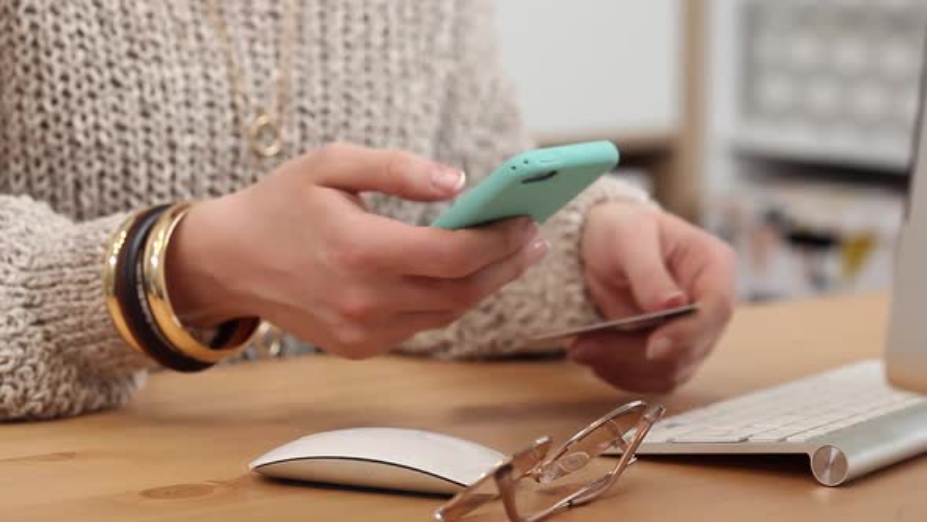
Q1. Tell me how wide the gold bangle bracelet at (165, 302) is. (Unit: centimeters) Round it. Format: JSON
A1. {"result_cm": 6}

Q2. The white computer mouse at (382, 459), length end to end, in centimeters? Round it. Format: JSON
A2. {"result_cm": 9}

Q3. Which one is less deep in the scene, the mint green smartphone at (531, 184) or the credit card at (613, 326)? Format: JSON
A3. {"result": "mint green smartphone"}

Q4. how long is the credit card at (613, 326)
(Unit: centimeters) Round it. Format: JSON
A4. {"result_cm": 8}

